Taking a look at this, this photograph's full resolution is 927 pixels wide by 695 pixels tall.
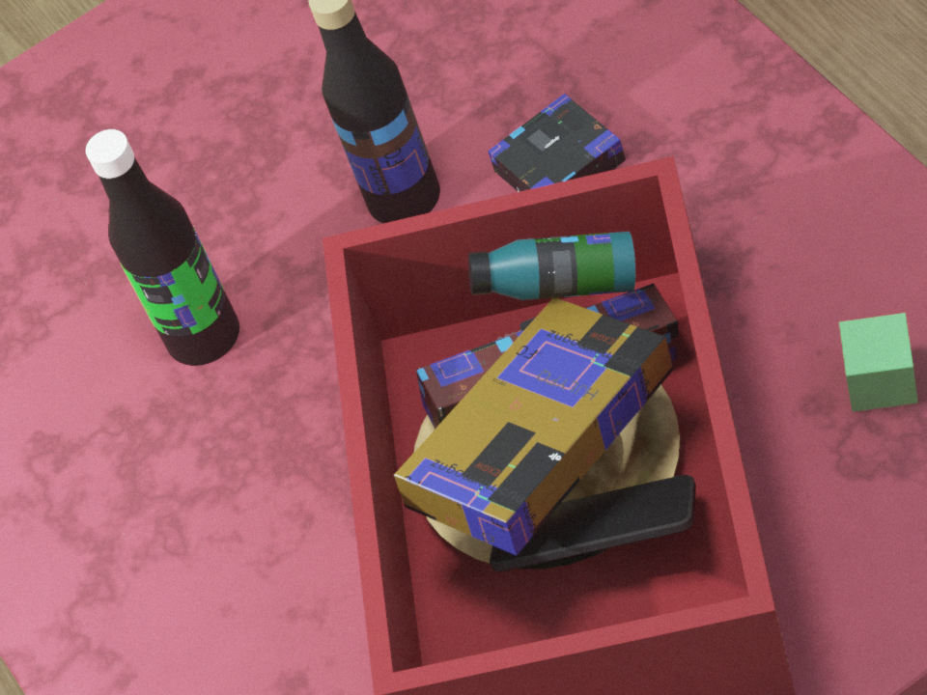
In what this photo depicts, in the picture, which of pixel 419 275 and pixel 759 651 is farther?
pixel 419 275

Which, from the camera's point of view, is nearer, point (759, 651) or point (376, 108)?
point (759, 651)

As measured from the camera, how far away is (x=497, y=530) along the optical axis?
5.549 feet

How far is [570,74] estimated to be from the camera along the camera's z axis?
6.782 ft

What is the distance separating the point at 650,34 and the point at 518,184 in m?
0.184

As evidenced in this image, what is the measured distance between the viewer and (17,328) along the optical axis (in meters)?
2.039

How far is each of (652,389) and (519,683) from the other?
0.243 metres

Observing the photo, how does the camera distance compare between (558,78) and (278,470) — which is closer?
(278,470)

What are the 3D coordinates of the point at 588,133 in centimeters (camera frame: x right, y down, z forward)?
(9.7, -16.5, 199.2)

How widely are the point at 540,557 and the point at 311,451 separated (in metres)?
0.236

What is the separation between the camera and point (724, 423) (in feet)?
5.583

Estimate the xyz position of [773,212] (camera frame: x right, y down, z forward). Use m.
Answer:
(0.234, -0.102, 1.944)

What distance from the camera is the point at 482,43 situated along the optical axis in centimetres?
210.7

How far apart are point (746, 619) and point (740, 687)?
0.288ft

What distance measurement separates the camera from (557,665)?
5.371 ft

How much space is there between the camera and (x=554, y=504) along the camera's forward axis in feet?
5.636

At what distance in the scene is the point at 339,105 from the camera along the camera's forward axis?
1907mm

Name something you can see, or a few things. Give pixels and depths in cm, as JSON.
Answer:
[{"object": "box", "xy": [556, 148], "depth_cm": 199.0}, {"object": "phone", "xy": [606, 522], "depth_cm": 176.3}]
